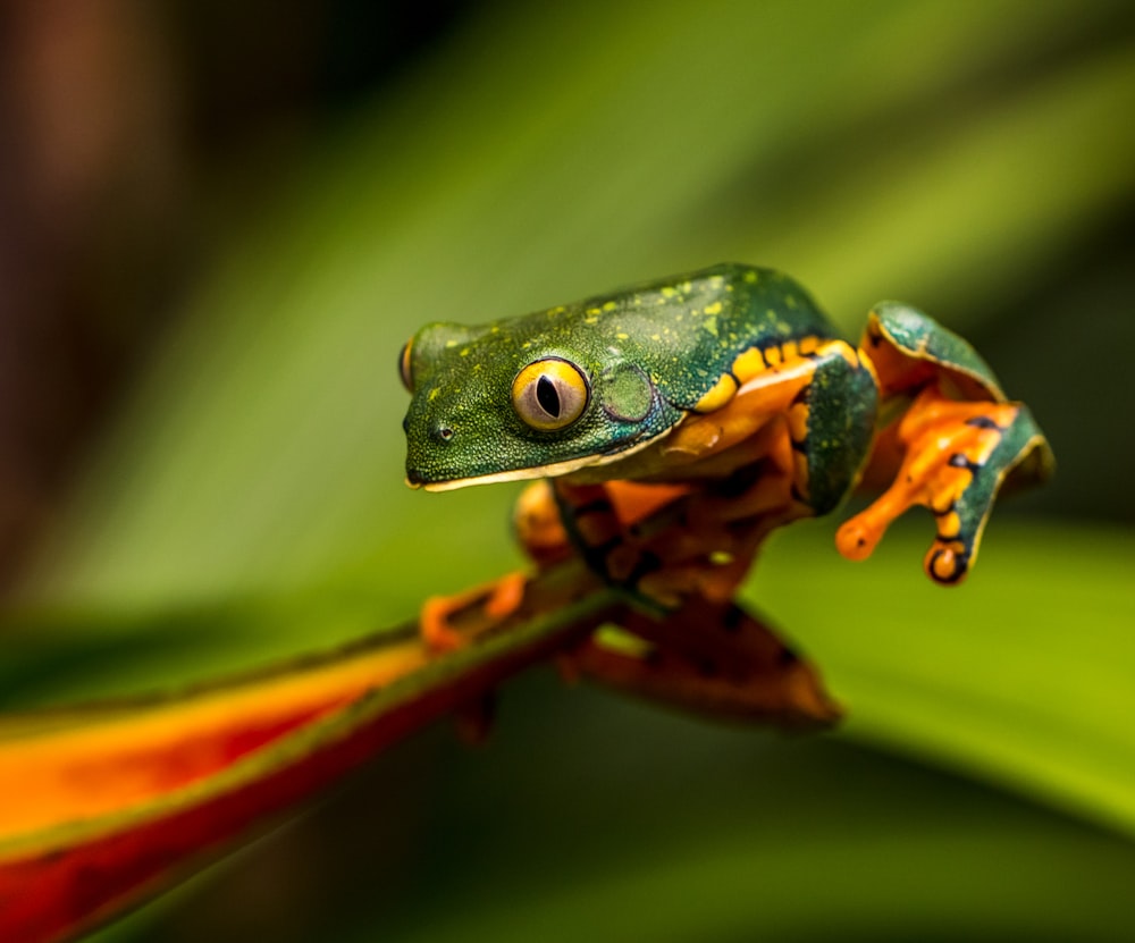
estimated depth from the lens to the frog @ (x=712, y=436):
16.1 centimetres
